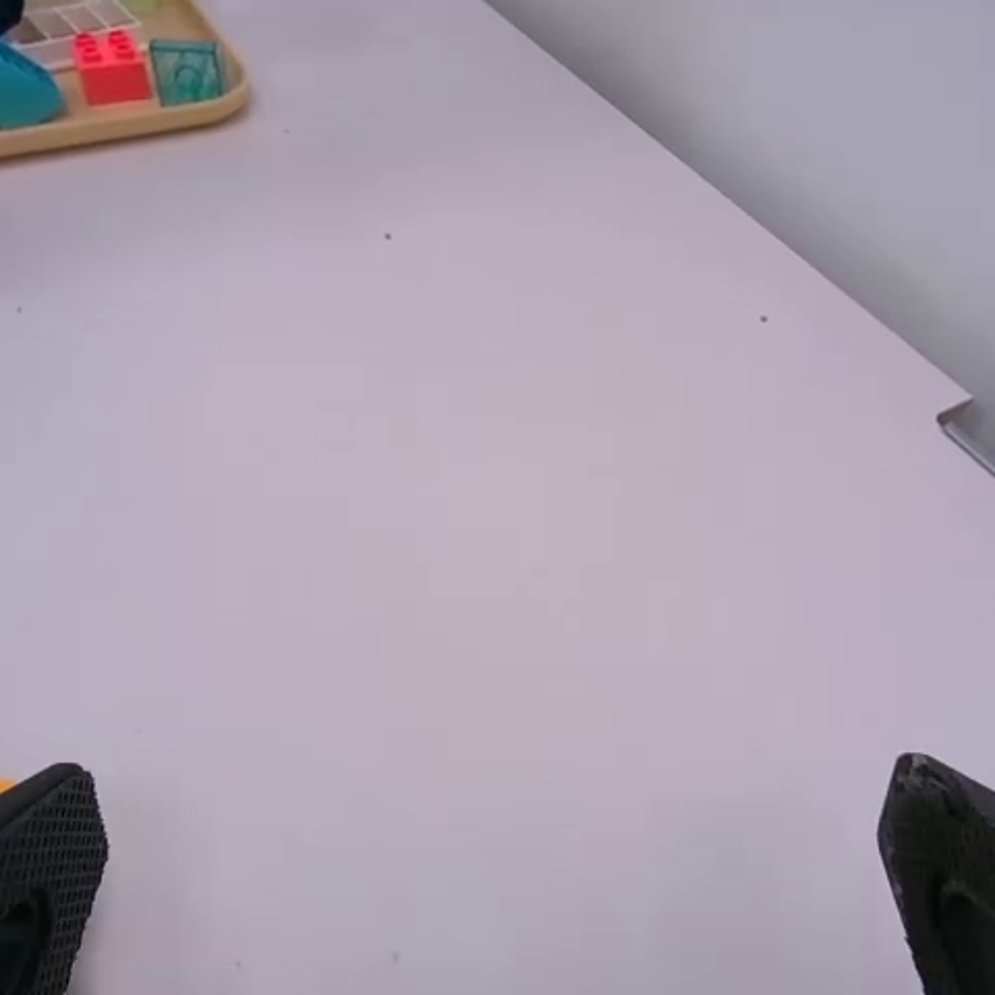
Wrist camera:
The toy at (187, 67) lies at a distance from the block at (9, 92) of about 3 inches.
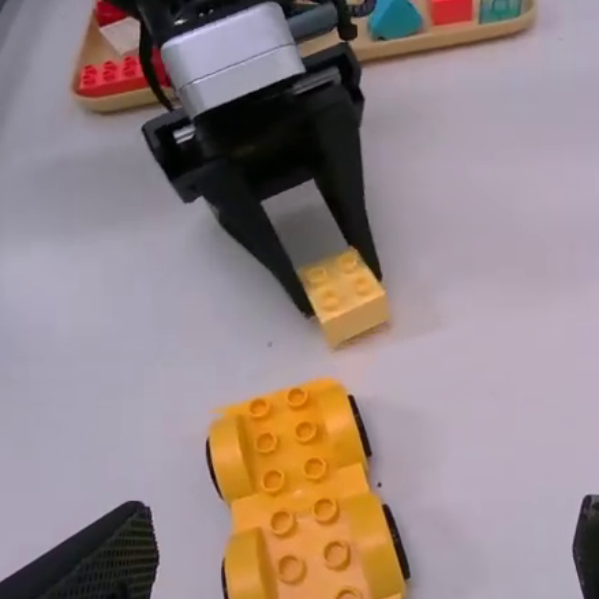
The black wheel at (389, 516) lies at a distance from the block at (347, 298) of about 4 inches.
